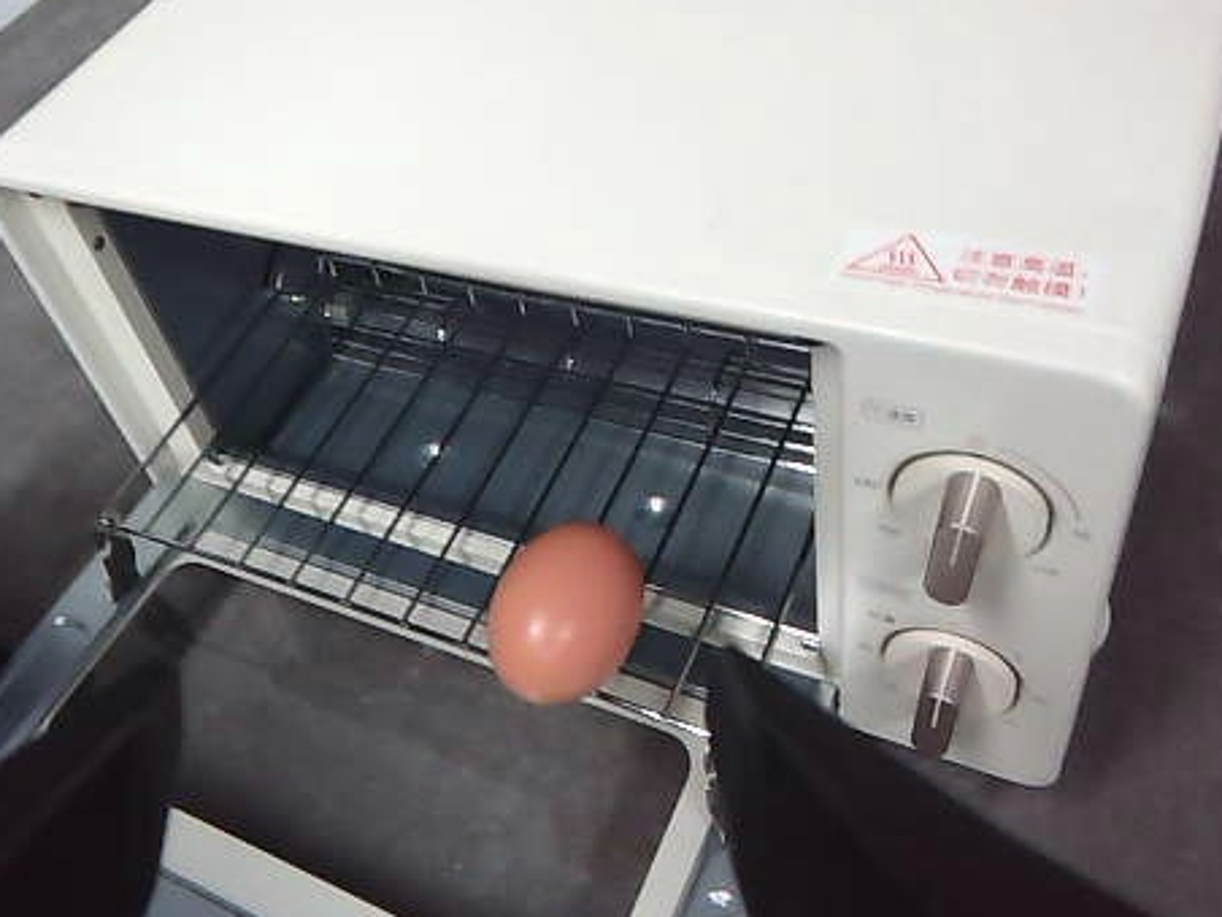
Can you measure the egg at (571, 612) to the oven at (690, 52) (cm)? No need to be exact.
17 cm
